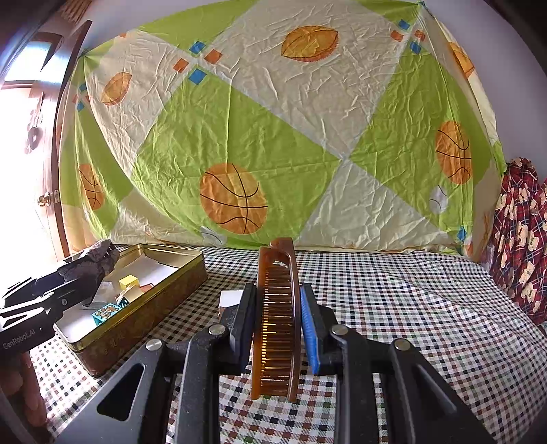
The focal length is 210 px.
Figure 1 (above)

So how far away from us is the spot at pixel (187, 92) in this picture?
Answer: 0.376 metres
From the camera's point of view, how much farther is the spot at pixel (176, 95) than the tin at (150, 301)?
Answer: 0.153 metres
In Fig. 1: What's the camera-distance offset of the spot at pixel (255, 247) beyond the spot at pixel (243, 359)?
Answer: 0.418 metres
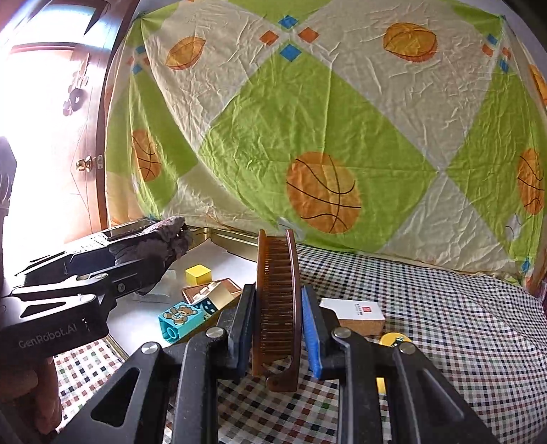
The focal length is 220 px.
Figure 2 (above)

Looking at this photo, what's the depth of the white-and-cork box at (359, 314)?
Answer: 0.224 metres
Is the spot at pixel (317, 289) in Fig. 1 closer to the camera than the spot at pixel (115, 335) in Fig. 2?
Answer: No
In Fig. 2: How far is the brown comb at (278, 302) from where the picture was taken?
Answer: 0.109 metres
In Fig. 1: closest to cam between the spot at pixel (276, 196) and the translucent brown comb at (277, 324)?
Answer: The translucent brown comb at (277, 324)
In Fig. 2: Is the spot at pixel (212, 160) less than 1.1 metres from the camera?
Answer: Yes
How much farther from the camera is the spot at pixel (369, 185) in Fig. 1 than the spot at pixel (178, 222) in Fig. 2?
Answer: 0.250 metres
